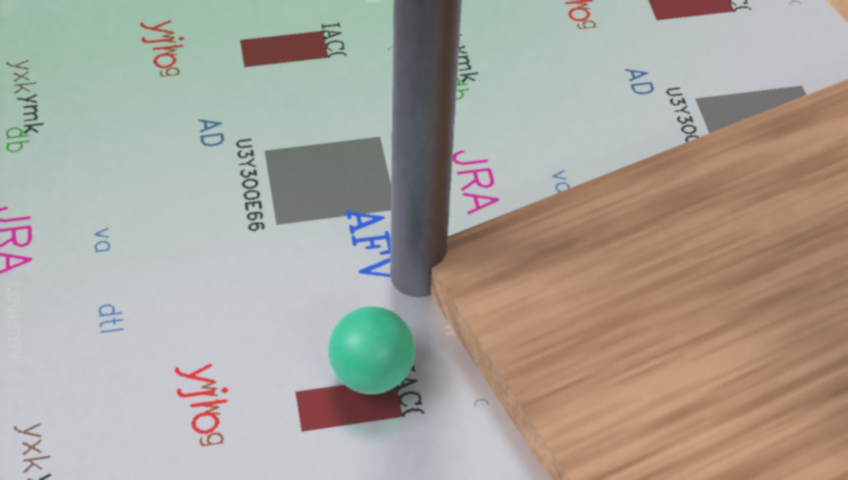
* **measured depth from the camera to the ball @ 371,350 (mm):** 492
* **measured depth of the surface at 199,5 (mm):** 631
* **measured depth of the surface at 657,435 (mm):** 487
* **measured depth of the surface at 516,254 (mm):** 532
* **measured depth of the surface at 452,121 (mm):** 475
